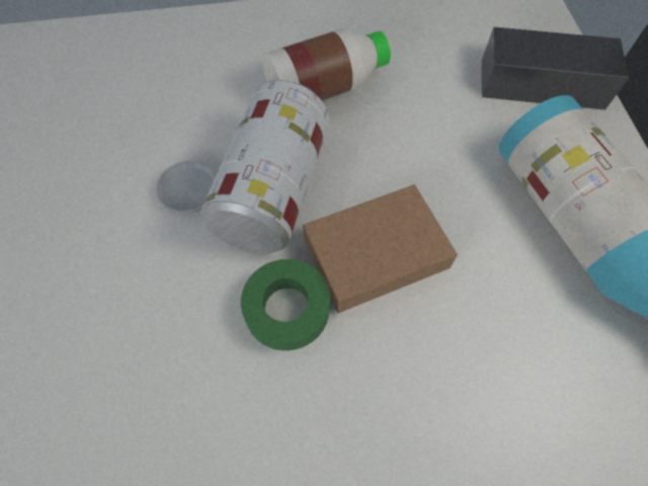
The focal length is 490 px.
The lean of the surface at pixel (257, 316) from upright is 90°.
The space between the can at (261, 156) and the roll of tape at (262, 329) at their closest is 0.007 metres.
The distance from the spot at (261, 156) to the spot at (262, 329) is 0.119 metres.
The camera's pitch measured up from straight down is 27°.
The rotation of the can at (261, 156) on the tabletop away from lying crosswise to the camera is 75°.
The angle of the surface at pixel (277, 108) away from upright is 89°.
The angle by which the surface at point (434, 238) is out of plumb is 90°.
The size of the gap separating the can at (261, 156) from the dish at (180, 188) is 0.016 metres.
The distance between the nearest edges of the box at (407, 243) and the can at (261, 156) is 0.006 metres.
